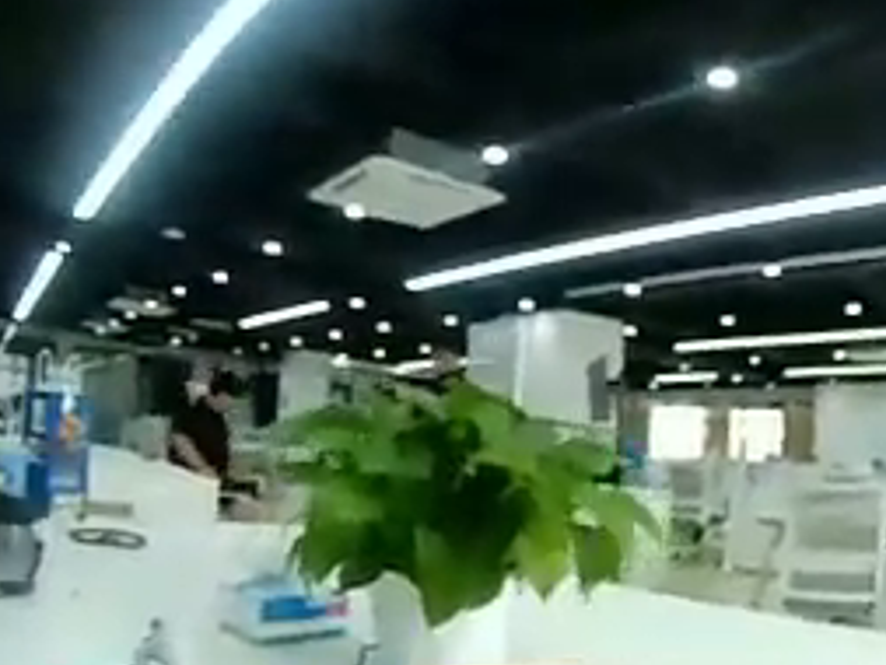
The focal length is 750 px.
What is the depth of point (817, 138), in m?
3.517
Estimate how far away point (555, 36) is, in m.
3.045
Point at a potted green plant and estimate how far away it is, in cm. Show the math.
Location: (446, 495)
Endpoints: (333, 583), (555, 428)
Apparent size = sqrt((555 - 333)^2 + (583 - 428)^2) = 271 px
Real size ≈ 24.8 cm
Depth = focal length * real size / apparent size = 750 * 24.8 / 271 = 68.6 cm
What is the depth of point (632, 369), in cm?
514.9
